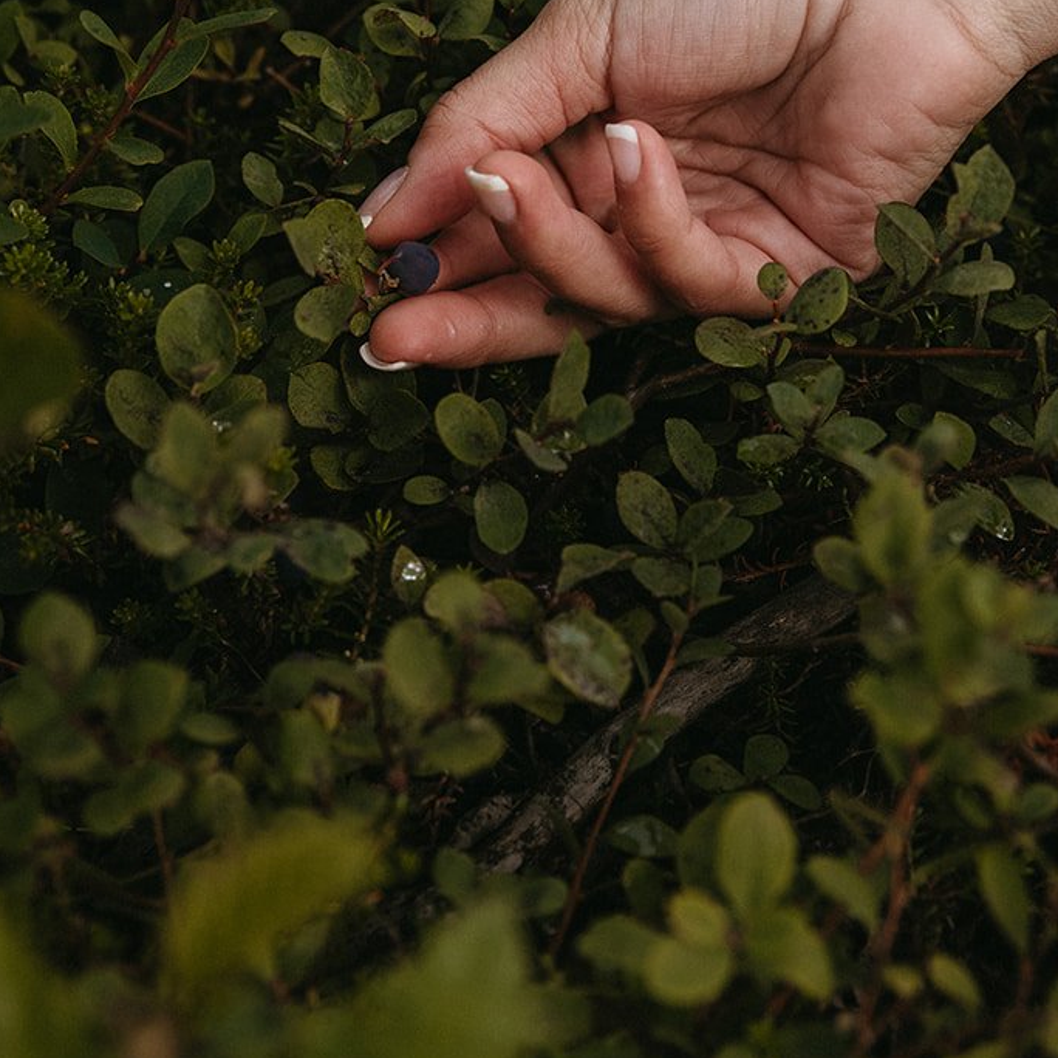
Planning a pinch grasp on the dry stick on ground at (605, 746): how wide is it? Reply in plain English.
The dry stick on ground at (605, 746) has a width of 12 mm.

